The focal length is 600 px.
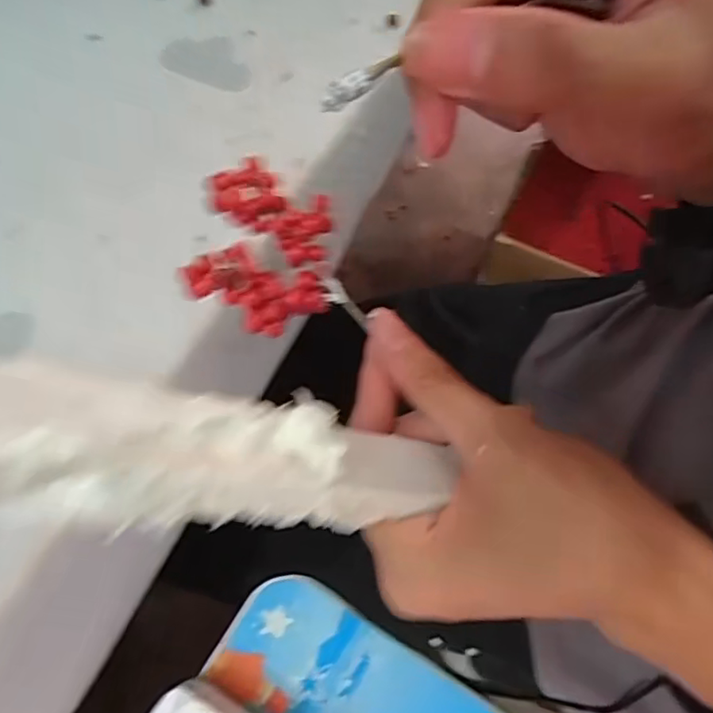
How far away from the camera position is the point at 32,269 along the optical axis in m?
0.308

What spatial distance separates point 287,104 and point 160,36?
94mm

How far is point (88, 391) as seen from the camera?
124mm

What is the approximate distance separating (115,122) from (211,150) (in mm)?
61

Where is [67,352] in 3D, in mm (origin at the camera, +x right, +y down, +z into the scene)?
(-143, -2, 295)

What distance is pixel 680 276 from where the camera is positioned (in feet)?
0.857

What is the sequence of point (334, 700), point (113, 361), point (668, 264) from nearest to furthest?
point (668, 264) → point (113, 361) → point (334, 700)

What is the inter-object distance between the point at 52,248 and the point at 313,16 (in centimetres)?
21.0

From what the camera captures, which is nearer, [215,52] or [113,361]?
[113,361]

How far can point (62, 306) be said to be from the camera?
0.302 m

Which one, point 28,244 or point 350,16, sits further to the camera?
point 350,16

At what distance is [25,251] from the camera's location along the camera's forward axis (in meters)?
0.310

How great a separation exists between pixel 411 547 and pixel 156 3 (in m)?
0.367

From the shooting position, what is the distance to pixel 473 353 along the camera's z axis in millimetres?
478

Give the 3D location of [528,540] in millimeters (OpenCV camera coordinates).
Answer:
(51, 55, 178)

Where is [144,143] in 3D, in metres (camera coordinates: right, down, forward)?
(-0.119, -0.120, 0.336)

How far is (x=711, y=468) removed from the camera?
0.350 m

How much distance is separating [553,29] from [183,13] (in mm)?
323

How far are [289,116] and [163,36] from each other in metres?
0.100

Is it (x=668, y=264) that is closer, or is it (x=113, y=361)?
(x=668, y=264)

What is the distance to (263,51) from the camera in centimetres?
35.8

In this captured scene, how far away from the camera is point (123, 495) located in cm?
11.6

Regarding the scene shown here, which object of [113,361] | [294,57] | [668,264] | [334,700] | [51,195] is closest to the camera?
[668,264]
